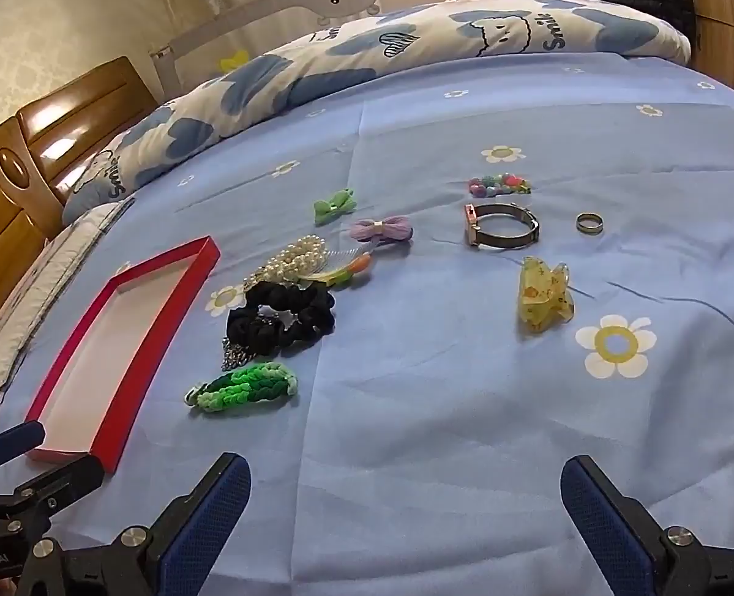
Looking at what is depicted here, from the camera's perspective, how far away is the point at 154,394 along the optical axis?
0.28m

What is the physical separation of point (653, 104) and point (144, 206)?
1.06m

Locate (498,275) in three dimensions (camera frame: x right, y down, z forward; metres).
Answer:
(0.091, -0.017, 0.251)

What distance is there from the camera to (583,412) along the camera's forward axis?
15.2cm

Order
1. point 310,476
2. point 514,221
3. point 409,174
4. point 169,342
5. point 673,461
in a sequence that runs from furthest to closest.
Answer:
point 409,174, point 169,342, point 514,221, point 310,476, point 673,461

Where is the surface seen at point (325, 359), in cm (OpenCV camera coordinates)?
(-2.7, 3.9, 24.0)

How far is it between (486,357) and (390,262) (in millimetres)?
126

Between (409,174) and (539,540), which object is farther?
(409,174)

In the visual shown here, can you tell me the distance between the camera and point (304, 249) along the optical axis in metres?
0.34

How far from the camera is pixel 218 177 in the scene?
67.5 cm

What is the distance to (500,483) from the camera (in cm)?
14.4

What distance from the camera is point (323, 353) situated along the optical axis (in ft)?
0.80

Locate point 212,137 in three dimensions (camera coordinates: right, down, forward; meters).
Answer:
(-0.428, -0.447, 0.910)

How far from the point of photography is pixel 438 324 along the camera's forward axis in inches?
9.15

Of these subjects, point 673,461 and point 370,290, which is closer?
point 673,461

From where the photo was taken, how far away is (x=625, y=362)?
0.16m

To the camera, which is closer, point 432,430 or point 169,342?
point 432,430

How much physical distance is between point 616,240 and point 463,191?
0.522ft

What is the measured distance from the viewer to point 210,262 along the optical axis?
1.333ft

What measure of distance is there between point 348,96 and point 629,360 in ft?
2.80

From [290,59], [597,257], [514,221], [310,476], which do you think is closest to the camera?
[310,476]

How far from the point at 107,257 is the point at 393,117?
60.4 centimetres

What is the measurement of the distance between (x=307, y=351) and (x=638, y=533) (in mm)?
221
